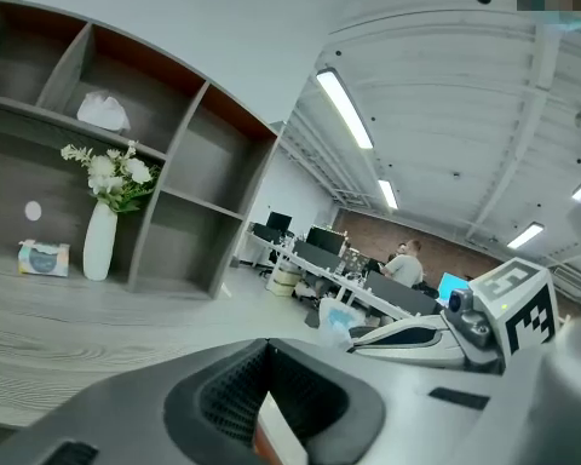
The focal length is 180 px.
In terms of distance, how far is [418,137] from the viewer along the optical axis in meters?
2.168

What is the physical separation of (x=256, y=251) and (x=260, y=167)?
3.378 metres

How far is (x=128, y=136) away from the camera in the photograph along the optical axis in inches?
12.99

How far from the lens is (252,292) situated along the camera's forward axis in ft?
8.570

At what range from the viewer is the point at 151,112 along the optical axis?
1.160 feet

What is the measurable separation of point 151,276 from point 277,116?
2.357 feet

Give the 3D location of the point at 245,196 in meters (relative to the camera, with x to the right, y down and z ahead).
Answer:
(-0.140, -0.113, 0.555)

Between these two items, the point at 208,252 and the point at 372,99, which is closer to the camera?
the point at 208,252

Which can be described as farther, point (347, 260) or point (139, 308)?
point (347, 260)

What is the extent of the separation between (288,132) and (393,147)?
1920 millimetres

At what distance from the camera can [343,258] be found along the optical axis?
2.452 m

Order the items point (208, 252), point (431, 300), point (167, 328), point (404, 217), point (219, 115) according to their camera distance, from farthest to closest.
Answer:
point (404, 217)
point (431, 300)
point (208, 252)
point (219, 115)
point (167, 328)

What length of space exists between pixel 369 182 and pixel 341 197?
1.279m

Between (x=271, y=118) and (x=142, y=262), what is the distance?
66.3 centimetres

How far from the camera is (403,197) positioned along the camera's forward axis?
4092 millimetres

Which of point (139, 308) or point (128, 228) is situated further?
point (128, 228)

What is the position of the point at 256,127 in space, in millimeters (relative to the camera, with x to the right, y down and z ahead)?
(-96, -317, 509)

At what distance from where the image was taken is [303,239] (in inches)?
118.09

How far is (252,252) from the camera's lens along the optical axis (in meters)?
3.749

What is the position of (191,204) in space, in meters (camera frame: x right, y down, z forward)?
(-0.301, -0.094, 0.514)

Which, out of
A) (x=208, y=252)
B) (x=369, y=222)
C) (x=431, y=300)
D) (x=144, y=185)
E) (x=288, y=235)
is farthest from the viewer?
(x=369, y=222)

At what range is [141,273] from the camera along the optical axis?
0.426 m

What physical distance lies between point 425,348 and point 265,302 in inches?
100.51
